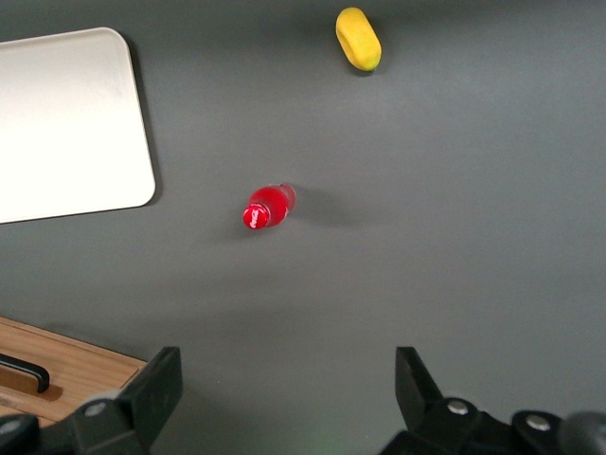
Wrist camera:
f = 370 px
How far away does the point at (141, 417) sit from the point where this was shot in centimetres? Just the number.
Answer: 10.9
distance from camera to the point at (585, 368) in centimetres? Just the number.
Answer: 62.3
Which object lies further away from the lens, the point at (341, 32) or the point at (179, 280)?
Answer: point at (179, 280)
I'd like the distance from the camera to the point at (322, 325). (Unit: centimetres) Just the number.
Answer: 62.4
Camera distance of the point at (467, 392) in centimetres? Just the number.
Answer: 64.1
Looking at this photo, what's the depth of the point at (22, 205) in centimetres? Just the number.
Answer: 59.8
